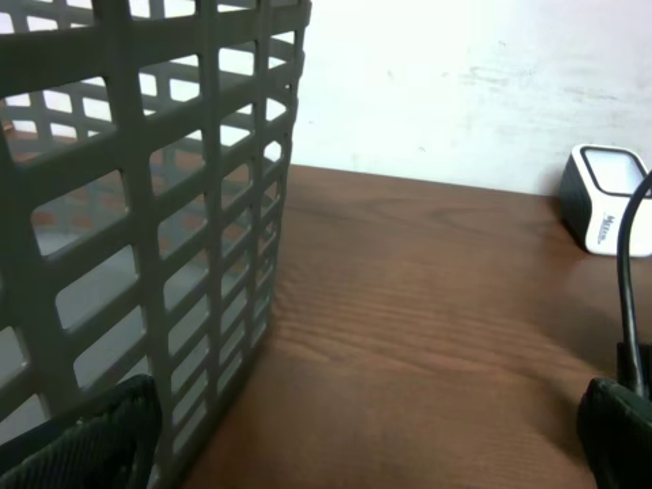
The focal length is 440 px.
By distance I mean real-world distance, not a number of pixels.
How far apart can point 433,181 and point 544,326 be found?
0.964 ft

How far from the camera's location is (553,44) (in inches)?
19.39

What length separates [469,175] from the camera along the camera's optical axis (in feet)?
1.954

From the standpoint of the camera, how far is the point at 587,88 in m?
0.509

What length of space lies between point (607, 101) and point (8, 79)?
60.5 cm

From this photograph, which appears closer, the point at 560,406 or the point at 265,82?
the point at 265,82

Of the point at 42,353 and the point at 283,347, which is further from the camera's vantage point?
the point at 283,347

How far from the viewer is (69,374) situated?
12.4 cm

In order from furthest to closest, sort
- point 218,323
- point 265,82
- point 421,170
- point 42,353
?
point 421,170, point 218,323, point 265,82, point 42,353

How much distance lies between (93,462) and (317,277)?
12.87 inches

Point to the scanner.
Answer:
(616, 203)

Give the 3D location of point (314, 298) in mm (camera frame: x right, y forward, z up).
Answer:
(-9, 381, -46)

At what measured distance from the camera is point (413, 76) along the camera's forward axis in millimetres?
545

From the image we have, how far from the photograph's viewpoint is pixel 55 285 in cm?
11.0

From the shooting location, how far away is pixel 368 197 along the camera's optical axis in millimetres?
552

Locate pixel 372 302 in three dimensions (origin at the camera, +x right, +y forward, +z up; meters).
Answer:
(0.041, 0.381, -0.050)

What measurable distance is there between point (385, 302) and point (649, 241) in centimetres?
30.5

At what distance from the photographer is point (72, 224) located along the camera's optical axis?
358mm
